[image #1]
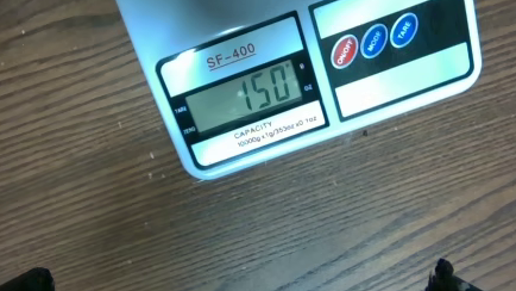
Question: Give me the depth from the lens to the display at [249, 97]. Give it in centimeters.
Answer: about 18.2cm

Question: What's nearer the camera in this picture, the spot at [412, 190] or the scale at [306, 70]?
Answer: the scale at [306, 70]

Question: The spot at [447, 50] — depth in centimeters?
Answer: about 18.4cm

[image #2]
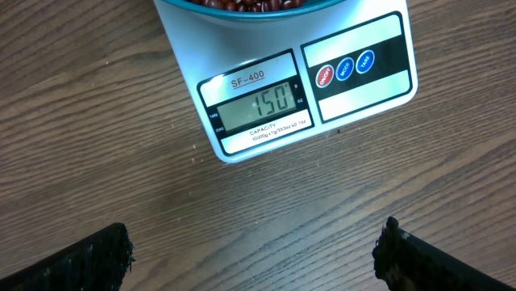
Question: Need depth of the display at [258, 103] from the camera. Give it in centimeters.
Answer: about 18.1cm

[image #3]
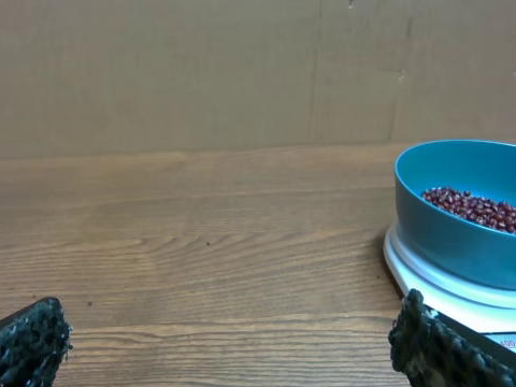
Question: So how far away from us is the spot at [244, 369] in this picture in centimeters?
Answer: about 25.8cm

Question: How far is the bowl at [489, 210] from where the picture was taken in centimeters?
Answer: about 34.1cm

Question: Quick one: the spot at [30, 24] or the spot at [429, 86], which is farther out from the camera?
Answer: the spot at [429, 86]

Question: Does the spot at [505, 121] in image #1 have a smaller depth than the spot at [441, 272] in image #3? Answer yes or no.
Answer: yes

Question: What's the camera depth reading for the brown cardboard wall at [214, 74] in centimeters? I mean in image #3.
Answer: about 55.6cm

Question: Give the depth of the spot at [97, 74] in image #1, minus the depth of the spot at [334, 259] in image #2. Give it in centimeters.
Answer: -3.0cm

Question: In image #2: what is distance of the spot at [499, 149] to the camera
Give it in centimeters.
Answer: about 21.0cm

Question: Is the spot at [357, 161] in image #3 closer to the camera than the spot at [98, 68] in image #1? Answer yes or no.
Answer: no

